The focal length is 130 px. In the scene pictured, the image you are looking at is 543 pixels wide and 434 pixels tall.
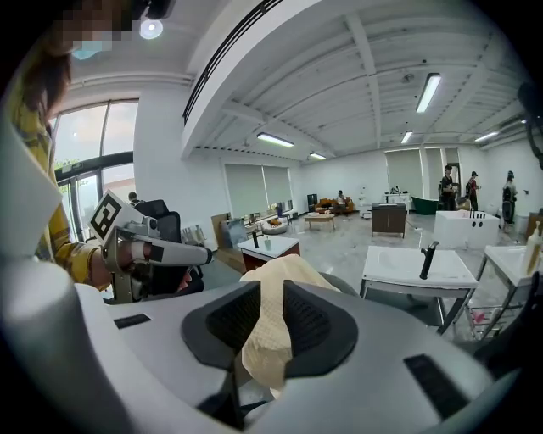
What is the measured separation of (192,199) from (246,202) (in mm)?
1740

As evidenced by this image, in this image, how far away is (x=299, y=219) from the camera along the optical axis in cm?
552.5

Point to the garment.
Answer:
(273, 292)

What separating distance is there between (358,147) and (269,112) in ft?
12.25

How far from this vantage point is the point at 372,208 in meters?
2.43

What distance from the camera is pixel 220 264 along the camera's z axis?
6.796 feet

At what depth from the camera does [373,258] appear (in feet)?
2.33

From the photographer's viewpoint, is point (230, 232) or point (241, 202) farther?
point (241, 202)

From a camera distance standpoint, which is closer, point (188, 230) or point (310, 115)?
point (310, 115)

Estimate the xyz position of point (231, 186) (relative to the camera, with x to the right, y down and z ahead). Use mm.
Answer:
(-1279, -969, 3860)

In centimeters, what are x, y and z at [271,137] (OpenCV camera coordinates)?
(-0.1, -174.0, 252.0)

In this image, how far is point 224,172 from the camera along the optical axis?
11.857ft

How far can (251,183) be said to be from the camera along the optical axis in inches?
171.41

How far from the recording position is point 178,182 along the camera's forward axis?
2.78 metres

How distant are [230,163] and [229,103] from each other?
2.27 metres

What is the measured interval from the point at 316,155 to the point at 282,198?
2.18 m

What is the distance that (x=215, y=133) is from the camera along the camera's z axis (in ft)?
8.21

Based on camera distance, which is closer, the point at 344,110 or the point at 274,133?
the point at 344,110
